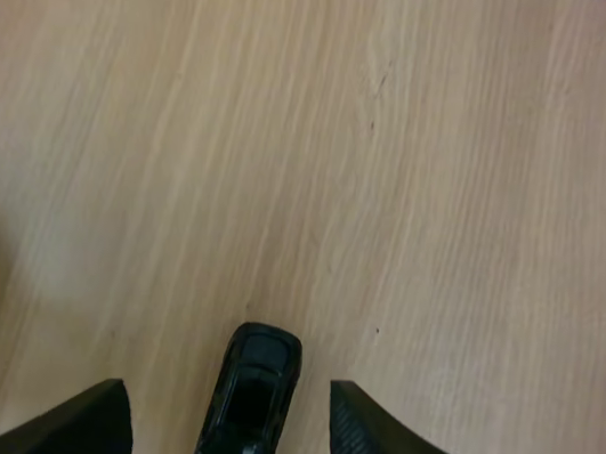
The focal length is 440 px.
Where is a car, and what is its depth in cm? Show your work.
Position in the image: (245, 418)
Edges: (209, 407), (281, 430)
Size in the image = sqrt((281 - 209)**2 + (430 - 407)**2) = 76 px
Real size ~ 2.7 cm
Distance from the camera = focal length * real size / size in the image = 440 * 2.7 / 76 = 15.6 cm
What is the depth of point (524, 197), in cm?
19.1
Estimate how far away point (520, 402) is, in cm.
17.9
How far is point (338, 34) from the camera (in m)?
0.197
